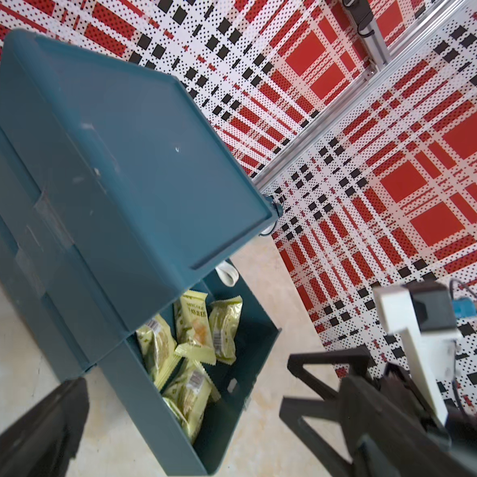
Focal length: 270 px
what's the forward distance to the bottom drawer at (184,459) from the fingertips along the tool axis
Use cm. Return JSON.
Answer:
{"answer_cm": 5}
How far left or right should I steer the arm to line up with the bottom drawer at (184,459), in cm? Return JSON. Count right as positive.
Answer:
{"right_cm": -2}
